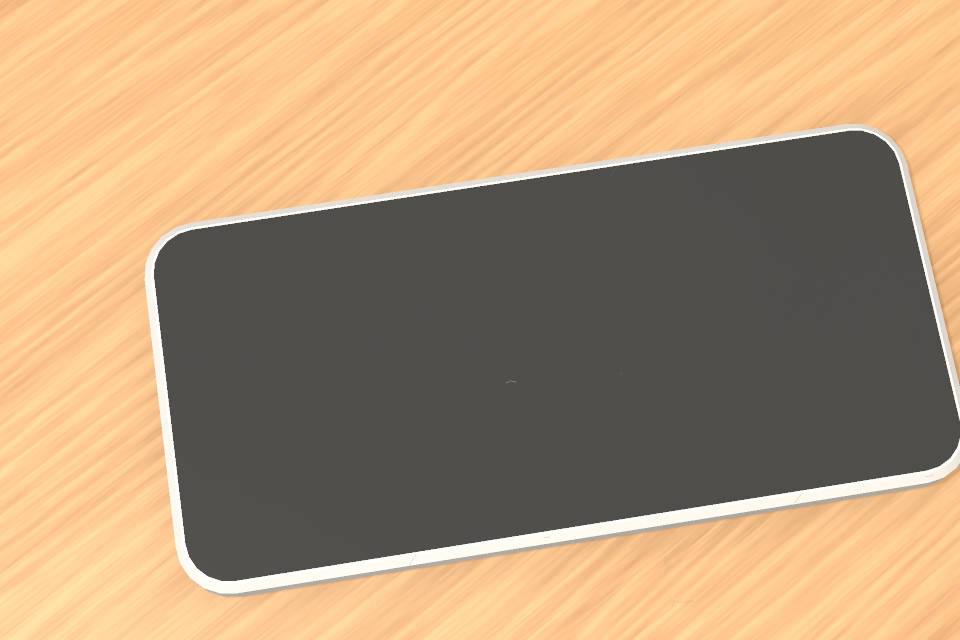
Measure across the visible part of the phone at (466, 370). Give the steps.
Real span ≈ 14.4 cm
Edges: (161, 417), (938, 298)
Apparent span = √((938 − 161)² + (417 − 298)²) = 786 px
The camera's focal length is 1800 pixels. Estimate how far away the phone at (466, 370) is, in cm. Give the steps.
Distance from the camera = focal length × real span / apparent span = 1800 × 14.4 / 786 = 33.0 cm
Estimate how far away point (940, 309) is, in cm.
33.3
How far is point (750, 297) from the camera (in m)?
0.332
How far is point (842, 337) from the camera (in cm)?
33.0
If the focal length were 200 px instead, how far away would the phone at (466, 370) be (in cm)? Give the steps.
Distance from the camera = focal length × real span / apparent span = 200 × 14.4 / 786 = 3.7 cm
